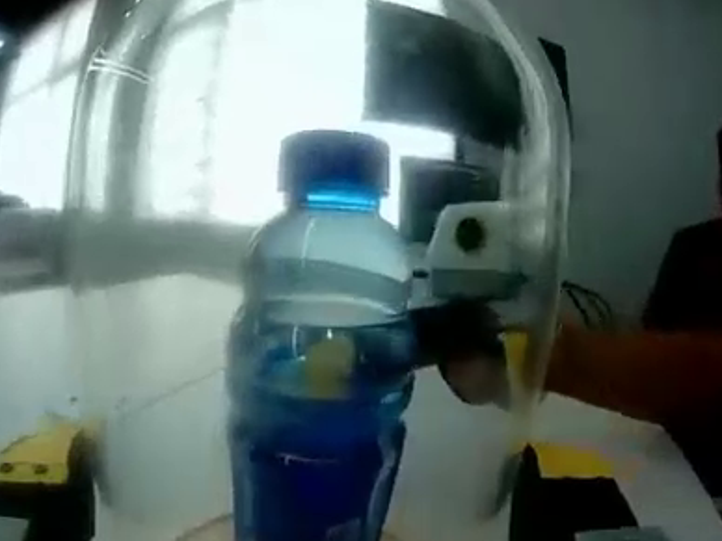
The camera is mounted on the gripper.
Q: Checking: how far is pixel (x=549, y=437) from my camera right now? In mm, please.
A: The camera is 359 millimeters from pixel (x=549, y=437).
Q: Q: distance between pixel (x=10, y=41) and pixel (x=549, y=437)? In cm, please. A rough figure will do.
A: They're about 452 centimeters apart.
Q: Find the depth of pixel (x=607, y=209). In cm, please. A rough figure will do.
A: About 108 centimeters from the camera.
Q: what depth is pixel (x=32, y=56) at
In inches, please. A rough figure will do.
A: I'd estimate 85 inches.
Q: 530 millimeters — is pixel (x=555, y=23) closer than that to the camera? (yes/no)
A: no
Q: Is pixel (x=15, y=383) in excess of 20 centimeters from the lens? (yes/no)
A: yes
